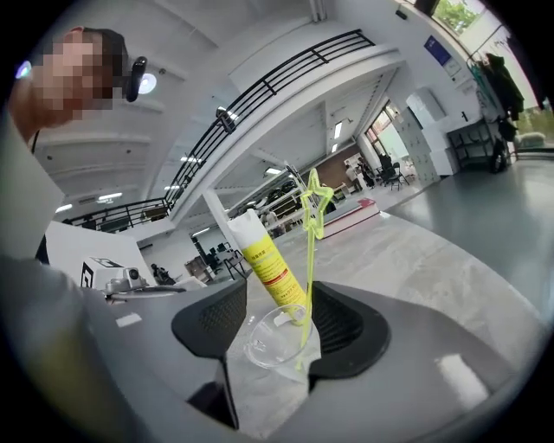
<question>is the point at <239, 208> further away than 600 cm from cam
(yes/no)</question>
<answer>no</answer>
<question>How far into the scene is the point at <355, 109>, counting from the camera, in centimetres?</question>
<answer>~305.9 cm</answer>
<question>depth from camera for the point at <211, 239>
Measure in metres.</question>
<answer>~7.162 m</answer>
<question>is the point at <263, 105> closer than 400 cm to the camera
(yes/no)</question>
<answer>yes</answer>
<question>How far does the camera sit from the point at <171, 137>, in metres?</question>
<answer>~3.422 m</answer>
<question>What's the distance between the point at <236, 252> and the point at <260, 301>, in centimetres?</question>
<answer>~305.4 cm</answer>
